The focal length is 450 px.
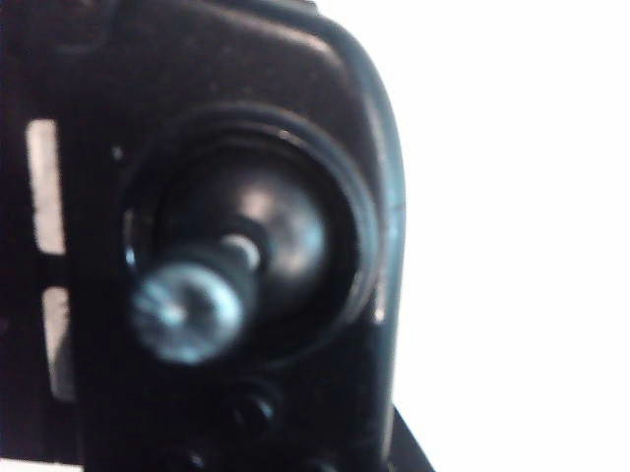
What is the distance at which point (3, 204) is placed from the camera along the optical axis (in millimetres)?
69

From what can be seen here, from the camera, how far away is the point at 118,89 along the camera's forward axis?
66 mm

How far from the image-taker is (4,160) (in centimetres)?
6.7

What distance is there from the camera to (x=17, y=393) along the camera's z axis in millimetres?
77

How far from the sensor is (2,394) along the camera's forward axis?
7.6cm

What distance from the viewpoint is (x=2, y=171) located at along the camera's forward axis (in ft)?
0.220

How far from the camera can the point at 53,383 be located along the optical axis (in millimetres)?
79
